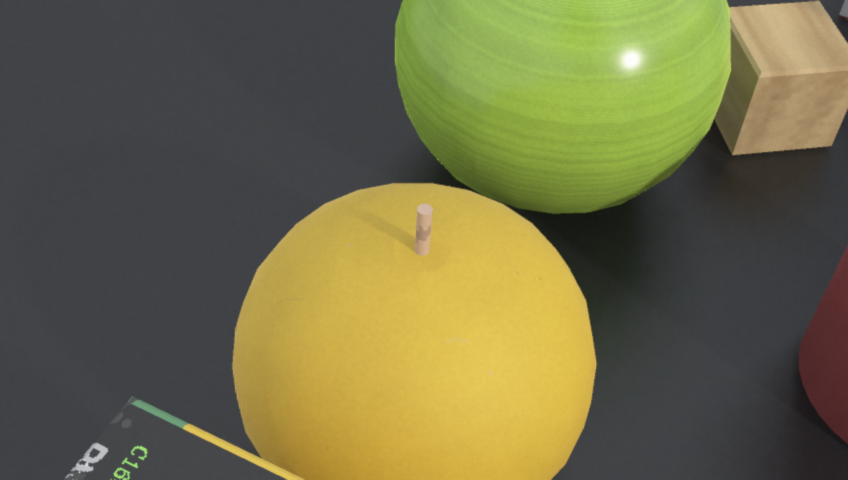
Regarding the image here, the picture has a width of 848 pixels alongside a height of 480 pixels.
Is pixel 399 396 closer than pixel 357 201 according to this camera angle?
Yes

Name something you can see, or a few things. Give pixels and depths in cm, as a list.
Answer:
- block (783, 79): 28.8 cm

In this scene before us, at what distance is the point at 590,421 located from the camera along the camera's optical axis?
248mm

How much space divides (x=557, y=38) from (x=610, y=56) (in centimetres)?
1.2

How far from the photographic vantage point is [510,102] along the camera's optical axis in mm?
242

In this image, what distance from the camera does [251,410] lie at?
20.2 centimetres

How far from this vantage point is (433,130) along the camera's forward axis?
26.0 centimetres

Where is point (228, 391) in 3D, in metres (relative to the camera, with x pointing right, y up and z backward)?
(-0.043, -0.033, -0.249)

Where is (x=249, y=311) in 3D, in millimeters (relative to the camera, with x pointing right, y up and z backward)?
(-31, -13, -205)

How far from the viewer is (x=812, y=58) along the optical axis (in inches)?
11.44

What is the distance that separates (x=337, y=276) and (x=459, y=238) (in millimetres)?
22

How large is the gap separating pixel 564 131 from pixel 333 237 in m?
0.07

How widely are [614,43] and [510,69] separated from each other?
0.02 meters

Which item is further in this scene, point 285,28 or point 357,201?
point 285,28

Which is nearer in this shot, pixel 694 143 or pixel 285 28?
pixel 694 143

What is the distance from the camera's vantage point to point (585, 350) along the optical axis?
20.4 cm

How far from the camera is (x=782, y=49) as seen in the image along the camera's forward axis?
11.51 inches

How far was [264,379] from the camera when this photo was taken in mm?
196
